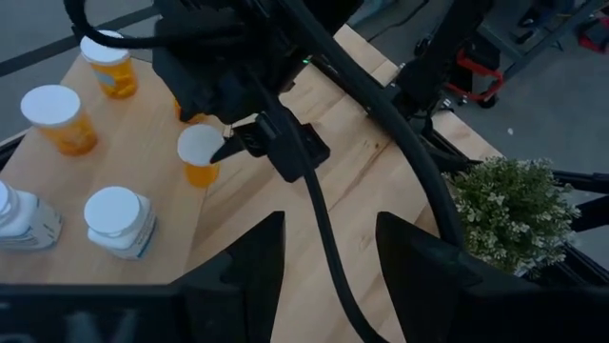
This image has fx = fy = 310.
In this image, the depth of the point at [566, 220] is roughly 16.5 inches.
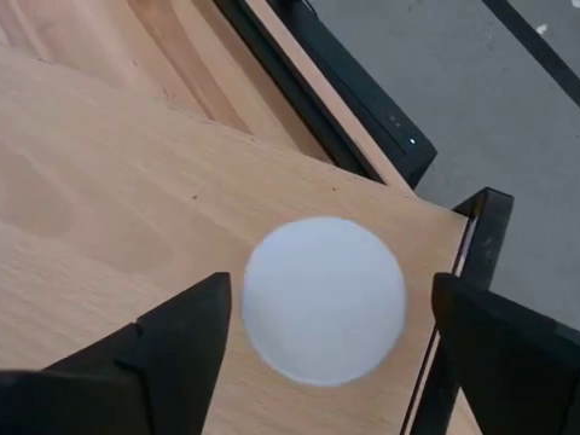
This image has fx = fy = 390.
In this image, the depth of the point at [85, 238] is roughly 7.0 inches.
